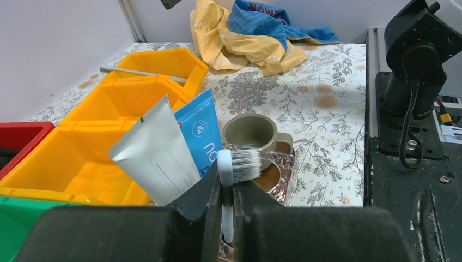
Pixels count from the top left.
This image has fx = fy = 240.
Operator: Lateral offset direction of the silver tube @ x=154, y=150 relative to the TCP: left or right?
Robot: left
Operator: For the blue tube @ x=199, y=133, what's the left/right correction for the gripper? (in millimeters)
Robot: left 23
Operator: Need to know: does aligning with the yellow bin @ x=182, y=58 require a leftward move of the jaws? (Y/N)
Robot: Y
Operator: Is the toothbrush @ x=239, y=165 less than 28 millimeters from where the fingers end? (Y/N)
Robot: N
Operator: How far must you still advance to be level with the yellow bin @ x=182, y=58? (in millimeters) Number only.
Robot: 363
